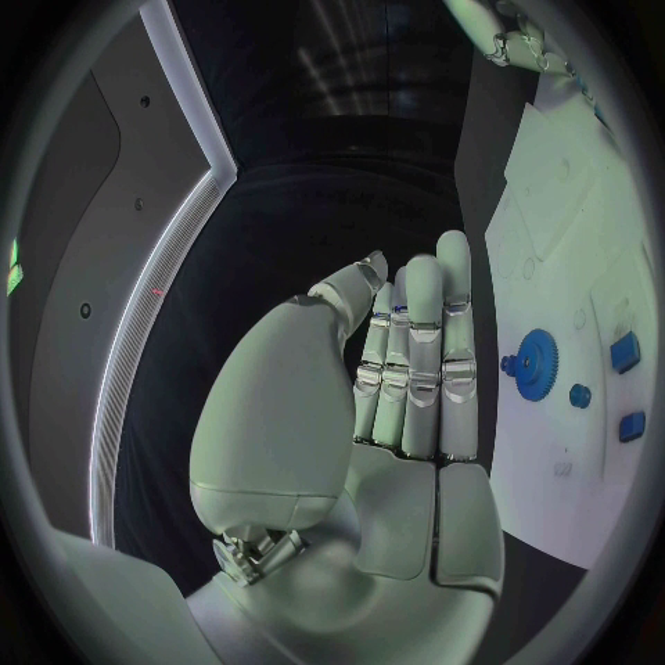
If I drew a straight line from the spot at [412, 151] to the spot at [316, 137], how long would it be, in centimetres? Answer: 56.8cm
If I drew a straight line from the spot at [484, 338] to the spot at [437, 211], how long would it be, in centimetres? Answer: 66.4cm
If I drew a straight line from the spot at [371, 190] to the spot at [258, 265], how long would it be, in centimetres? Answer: 63.7cm
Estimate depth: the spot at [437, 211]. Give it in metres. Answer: 0.729m
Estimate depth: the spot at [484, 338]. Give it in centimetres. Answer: 29.1cm
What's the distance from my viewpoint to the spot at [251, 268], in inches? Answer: 33.7in
